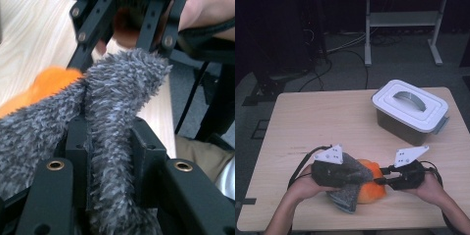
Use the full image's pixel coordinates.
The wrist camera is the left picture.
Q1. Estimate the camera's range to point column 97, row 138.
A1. approximately 3.5in

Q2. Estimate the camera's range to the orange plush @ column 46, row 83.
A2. approximately 4.7in

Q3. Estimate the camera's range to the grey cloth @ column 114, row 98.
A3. approximately 3.9in

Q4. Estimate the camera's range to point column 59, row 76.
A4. approximately 4.9in

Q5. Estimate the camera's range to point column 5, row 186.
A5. approximately 3.0in

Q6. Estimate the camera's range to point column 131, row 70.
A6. approximately 4.3in

